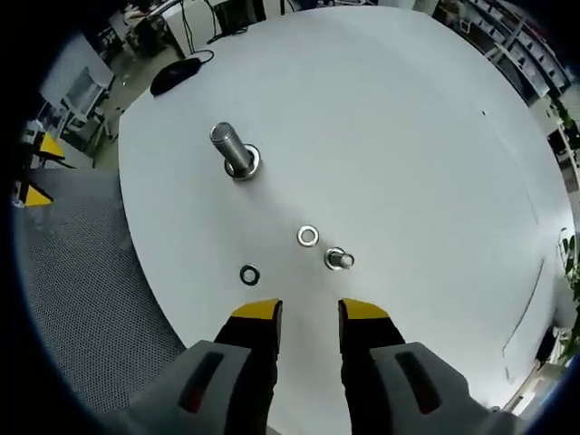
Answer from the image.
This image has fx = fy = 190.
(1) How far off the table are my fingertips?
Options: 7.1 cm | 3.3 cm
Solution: 3.3 cm
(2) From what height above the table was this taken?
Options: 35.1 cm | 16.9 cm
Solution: 16.9 cm
